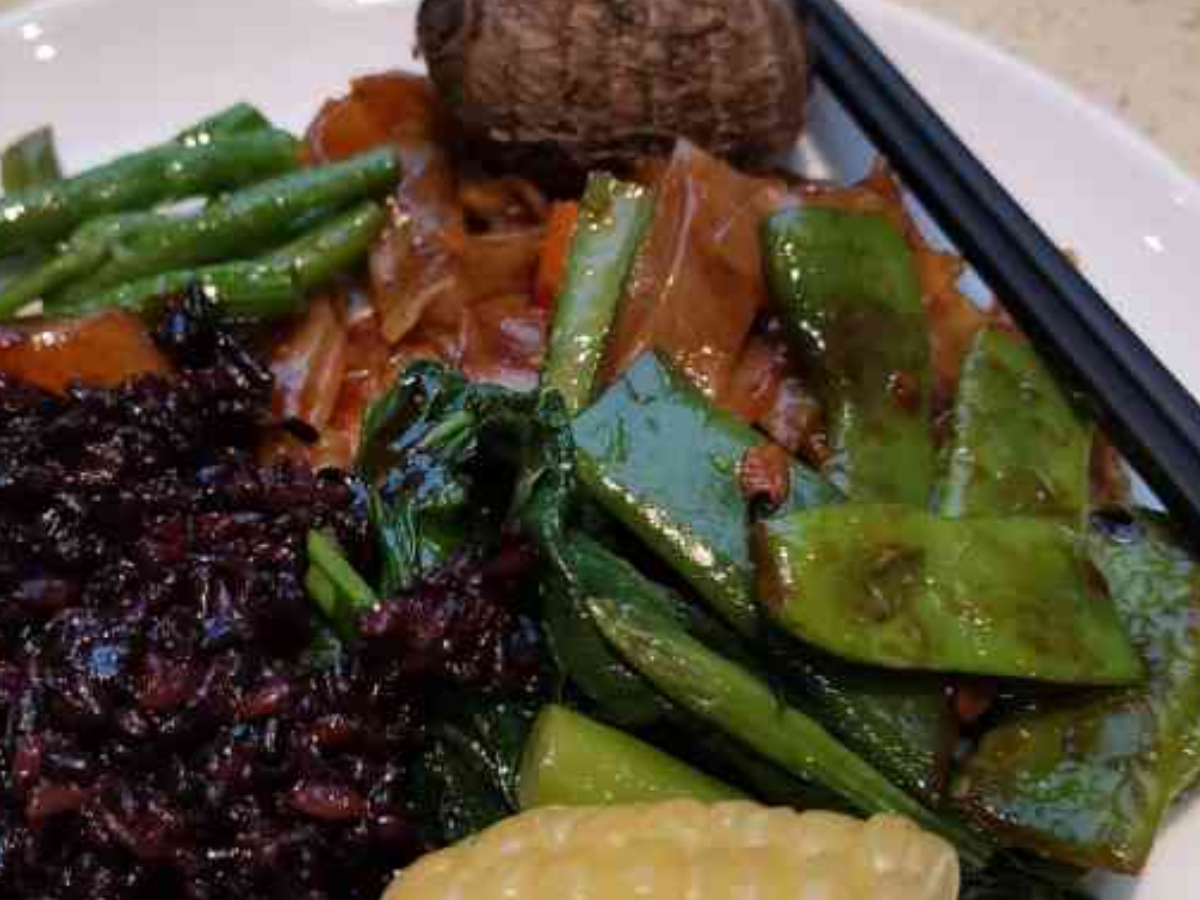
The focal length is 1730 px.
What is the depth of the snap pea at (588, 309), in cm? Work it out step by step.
Endpoints: (624, 179), (554, 401)
Actual size ≈ 3.1 cm
Size in pixels = √((624 − 554)² + (401 − 179)²) = 233 px
Depth = focal length × actual size ÷ size in pixels = 1730 × 3.1 ÷ 233 = 23.0 cm
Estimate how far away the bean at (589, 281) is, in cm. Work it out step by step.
Endpoints: (624, 180), (553, 401)
Actual size ≈ 3.1 cm
Size in pixels = √((624 − 553)² + (401 − 180)²) = 232 px
Depth = focal length × actual size ÷ size in pixels = 1730 × 3.1 ÷ 232 = 23.1 cm
